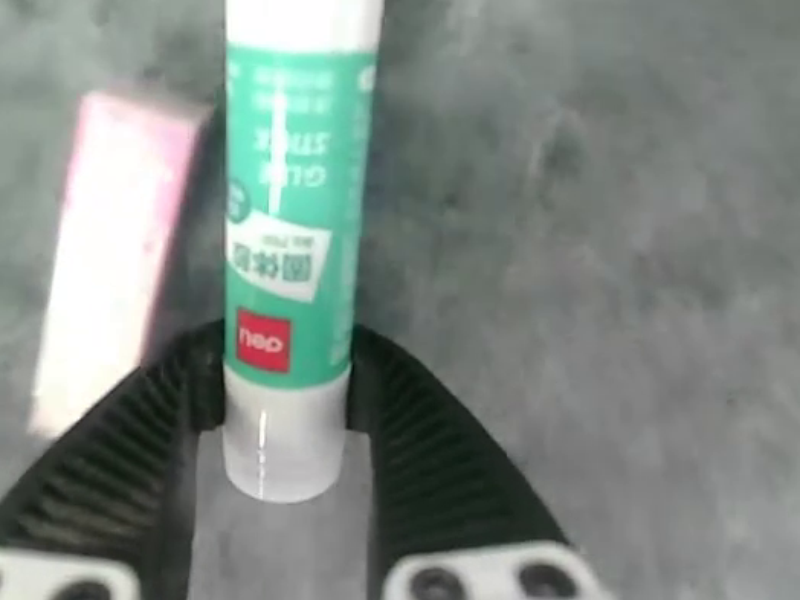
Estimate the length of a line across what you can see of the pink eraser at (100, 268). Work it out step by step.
True size ≈ 1.7 cm
Edges: (55, 258), (162, 282)
Apparent size = √((162 - 55)² + (282 - 258)²) = 110 px
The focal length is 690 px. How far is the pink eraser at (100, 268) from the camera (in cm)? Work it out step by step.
Depth = focal length × true size / apparent size = 690 × 1.7 / 110 = 10.7 cm
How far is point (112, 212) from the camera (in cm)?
10.7
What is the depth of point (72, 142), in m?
0.12
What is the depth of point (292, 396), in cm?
11.2
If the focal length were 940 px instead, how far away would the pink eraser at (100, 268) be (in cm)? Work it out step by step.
Depth = focal length × true size / apparent size = 940 × 1.7 / 110 = 14.5 cm
